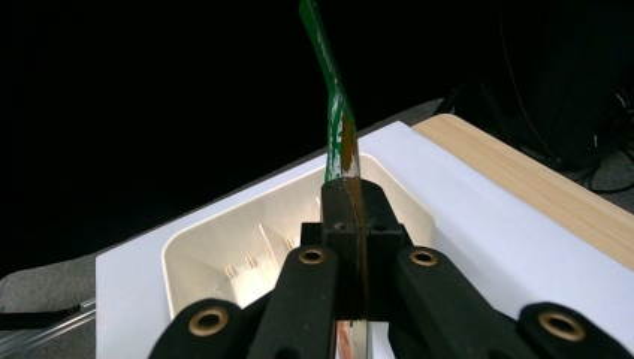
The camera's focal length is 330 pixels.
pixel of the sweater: no sweater visible
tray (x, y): (225, 253)
